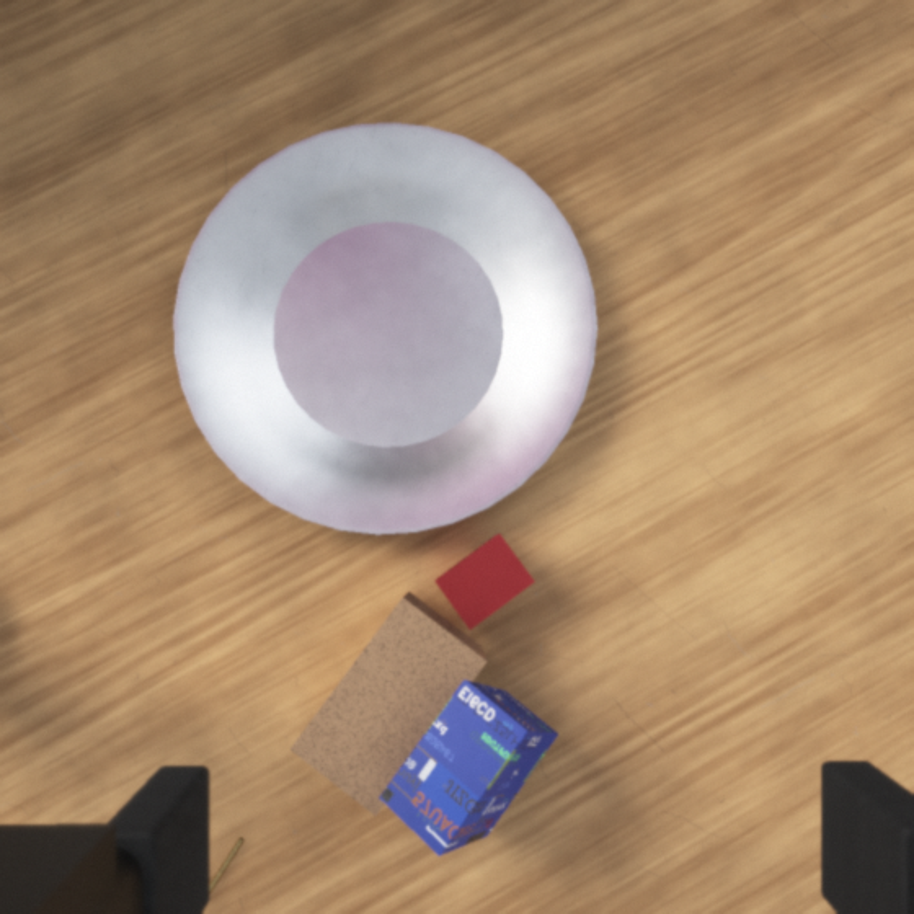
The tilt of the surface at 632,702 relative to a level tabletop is 0 deg.
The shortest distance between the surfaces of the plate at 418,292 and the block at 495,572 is 0.6 inches.
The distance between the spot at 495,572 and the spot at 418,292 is 6.4 inches.
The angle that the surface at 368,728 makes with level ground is 0 deg.
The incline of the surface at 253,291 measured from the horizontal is 20 deg.
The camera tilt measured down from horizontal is 83 deg.
